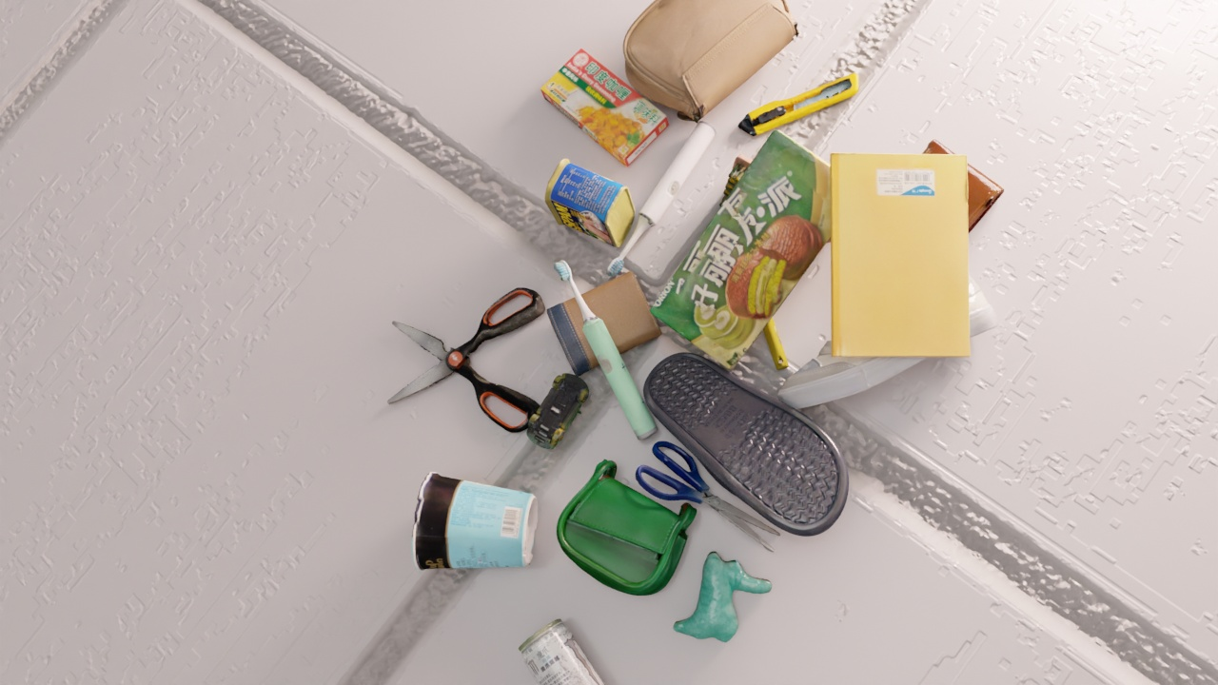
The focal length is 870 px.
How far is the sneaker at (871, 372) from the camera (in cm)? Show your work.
Opposite edges: (778, 396), (990, 304)
Real size across the line of sight ≈ 24.5 cm
Apparent size = √((990 - 778)² + (396 - 304)²) = 231 px
Depth = focal length · real size / apparent size = 870 · 24.5 / 231 = 92.3 cm
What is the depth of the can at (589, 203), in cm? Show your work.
Opposite edges: (547, 183), (633, 222)
Real size across the line of sight ≈ 11.1 cm
Apparent size = √((633 - 547)² + (222 - 183)²) = 94 px
Depth = focal length · real size / apparent size = 870 · 11.1 / 94 = 102.7 cm
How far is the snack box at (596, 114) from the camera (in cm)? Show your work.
Opposite edges: (560, 68), (650, 144)
Real size across the line of sight ≈ 14.8 cm
Apparent size = √((650 - 560)² + (144 - 68)²) = 118 px
Depth = focal length · real size / apparent size = 870 · 14.8 / 118 = 109.1 cm
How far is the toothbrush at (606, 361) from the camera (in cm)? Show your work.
Opposite edges: (560, 260), (648, 436)
Real size across the line of sight ≈ 22.3 cm
Apparent size = √((648 - 560)² + (436 - 260)²) = 197 px
Depth = focal length · real size / apparent size = 870 · 22.3 / 197 = 98.5 cm
